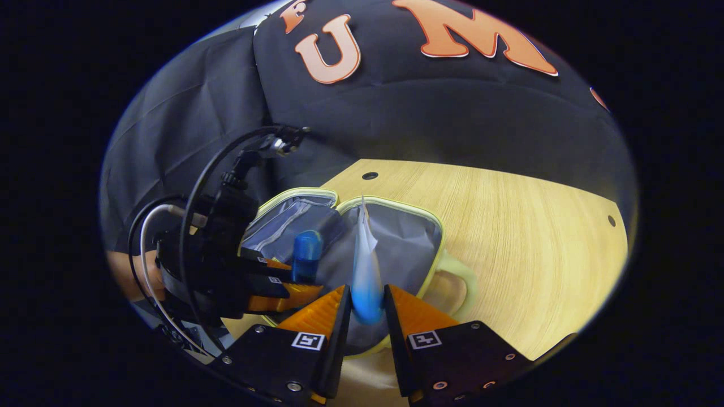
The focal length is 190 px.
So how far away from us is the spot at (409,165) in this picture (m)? 0.579 meters
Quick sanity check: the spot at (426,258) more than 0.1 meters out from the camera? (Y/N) Y
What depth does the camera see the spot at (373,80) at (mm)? 394 millimeters
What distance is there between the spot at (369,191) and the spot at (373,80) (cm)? 37.0 centimeters
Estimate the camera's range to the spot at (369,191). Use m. 0.509 meters
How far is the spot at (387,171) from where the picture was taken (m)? 0.577 meters
